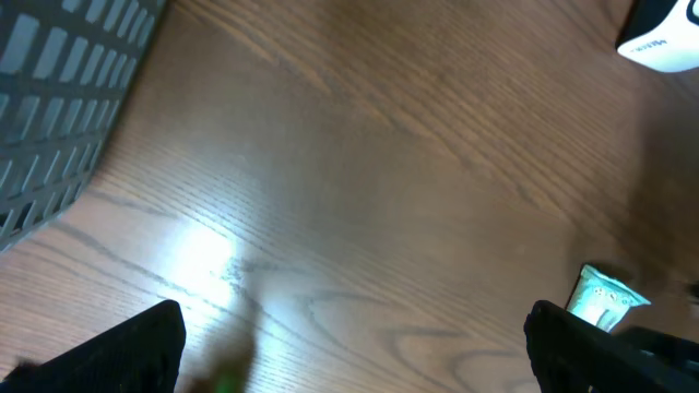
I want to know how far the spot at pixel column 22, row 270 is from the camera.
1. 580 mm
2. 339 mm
2
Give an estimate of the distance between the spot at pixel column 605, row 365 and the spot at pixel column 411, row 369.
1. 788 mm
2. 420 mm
2
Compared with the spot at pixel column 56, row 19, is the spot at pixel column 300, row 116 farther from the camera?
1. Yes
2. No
1
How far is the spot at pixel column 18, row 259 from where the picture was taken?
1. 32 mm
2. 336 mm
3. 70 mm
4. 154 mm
2
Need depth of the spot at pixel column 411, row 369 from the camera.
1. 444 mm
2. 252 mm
1
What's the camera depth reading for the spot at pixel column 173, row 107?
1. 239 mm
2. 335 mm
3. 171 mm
2
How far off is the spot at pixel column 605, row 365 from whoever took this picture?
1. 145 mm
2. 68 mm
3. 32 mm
2
